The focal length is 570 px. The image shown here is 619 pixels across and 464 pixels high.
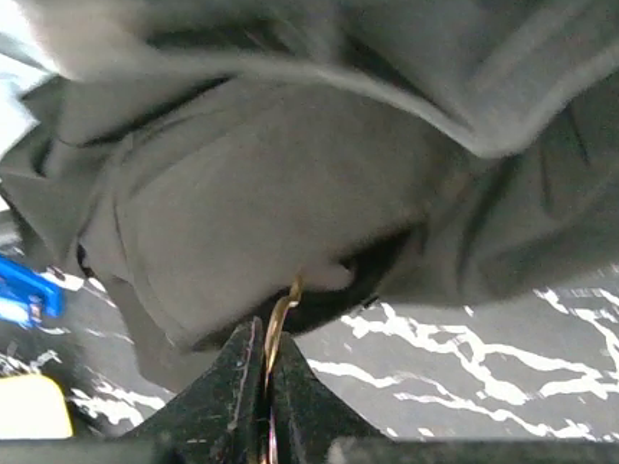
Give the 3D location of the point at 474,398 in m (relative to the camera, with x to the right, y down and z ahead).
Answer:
(0.102, 0.104, 0.352)

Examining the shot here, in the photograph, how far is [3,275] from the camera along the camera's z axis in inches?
19.03

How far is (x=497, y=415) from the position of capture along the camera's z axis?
34.9cm

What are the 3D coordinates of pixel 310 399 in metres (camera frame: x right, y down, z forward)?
(0.000, 0.028, 0.092)

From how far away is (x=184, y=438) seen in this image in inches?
2.92

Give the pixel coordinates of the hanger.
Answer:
(279,310)

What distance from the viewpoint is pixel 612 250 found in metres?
0.282

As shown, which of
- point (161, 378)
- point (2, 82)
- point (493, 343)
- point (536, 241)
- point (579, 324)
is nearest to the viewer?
point (536, 241)

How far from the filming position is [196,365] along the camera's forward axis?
1.430 ft

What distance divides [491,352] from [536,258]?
0.074 metres

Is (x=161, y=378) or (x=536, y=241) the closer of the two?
(x=536, y=241)

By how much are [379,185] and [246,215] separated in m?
0.043

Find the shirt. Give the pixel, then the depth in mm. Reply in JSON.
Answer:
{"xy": [254, 206], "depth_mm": 185}

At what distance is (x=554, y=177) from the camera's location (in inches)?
10.73

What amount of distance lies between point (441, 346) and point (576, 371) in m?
0.075

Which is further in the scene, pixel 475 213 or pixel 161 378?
pixel 161 378

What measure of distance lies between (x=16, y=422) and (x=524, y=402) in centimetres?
43.3

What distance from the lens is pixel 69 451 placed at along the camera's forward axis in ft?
0.105

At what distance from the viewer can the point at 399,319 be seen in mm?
354
